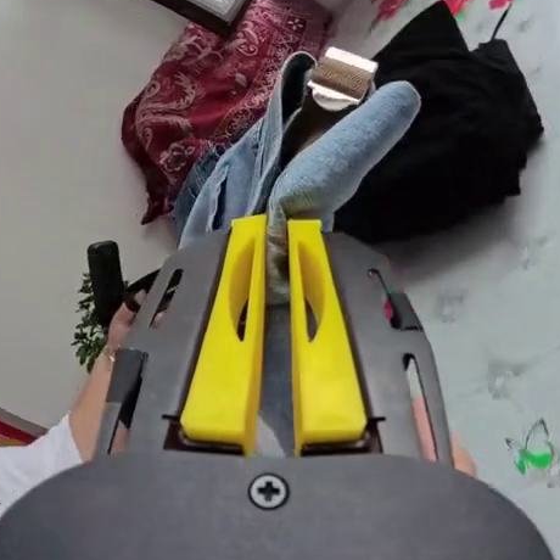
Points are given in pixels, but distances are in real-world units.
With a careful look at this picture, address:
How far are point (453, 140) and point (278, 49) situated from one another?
48.99 inches

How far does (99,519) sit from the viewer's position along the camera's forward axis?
0.04 meters

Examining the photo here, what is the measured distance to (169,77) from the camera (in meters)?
1.23

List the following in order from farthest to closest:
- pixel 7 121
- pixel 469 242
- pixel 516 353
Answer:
pixel 7 121, pixel 469 242, pixel 516 353

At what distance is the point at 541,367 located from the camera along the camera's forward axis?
0.28 m

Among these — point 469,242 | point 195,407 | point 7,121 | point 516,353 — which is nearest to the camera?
point 195,407

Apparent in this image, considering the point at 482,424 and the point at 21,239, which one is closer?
the point at 482,424

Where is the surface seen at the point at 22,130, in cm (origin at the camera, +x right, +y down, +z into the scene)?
(-124.3, -68.1, 125.0)

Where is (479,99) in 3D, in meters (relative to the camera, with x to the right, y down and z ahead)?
(0.231, -0.195, 0.316)

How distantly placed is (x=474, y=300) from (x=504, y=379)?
0.10m

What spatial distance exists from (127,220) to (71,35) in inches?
39.98

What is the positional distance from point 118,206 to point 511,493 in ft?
5.54

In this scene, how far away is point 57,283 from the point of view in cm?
142.6

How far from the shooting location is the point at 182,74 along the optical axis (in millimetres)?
1231

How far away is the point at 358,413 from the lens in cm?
6.6

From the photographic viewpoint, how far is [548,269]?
30.0 centimetres

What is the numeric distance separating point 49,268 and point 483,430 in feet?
5.62

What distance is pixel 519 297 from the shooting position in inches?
12.69

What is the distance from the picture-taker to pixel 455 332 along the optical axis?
15.02 inches

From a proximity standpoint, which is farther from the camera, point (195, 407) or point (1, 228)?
point (1, 228)

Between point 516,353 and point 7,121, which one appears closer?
point 516,353

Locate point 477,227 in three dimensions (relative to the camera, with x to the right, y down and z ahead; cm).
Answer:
(25.6, -6.1, 39.8)

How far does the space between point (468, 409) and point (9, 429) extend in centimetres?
205.1
